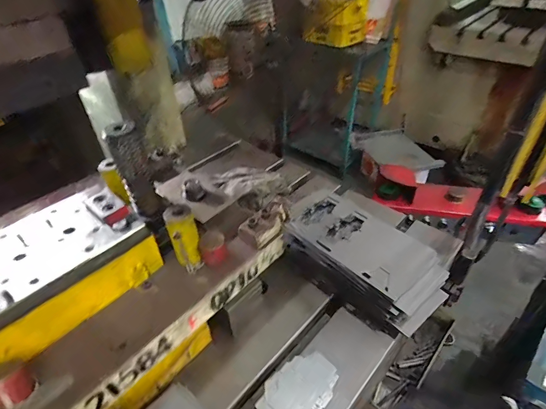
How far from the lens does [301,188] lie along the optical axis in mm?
1005

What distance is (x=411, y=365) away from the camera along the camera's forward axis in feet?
2.633

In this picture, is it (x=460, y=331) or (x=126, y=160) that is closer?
(x=126, y=160)

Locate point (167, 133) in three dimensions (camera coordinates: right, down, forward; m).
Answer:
(-0.319, -0.216, 1.032)

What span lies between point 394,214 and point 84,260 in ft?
2.287

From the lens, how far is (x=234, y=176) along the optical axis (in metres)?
0.855

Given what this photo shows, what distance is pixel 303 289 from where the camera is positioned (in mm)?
652

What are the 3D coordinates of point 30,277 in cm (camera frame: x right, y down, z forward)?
(-30.1, 9.1, 42.2)

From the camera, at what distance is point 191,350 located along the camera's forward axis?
519mm

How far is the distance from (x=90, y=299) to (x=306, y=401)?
0.336m

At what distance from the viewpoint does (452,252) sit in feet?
2.374

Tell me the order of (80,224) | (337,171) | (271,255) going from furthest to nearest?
(337,171)
(271,255)
(80,224)

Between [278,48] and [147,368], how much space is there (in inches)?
59.30

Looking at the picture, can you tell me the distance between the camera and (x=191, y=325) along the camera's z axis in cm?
48.7

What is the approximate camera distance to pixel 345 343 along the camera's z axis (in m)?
0.583

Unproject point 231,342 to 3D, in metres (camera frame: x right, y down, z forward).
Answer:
(-0.071, 0.238, 0.588)

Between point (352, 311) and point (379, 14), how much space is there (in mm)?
2470

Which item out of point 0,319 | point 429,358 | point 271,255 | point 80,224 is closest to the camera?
point 0,319

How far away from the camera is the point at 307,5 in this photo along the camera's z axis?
7.591 ft

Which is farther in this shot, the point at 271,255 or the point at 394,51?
the point at 394,51

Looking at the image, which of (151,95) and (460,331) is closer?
(151,95)

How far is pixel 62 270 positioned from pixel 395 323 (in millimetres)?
495

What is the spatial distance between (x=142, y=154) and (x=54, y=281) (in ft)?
0.663
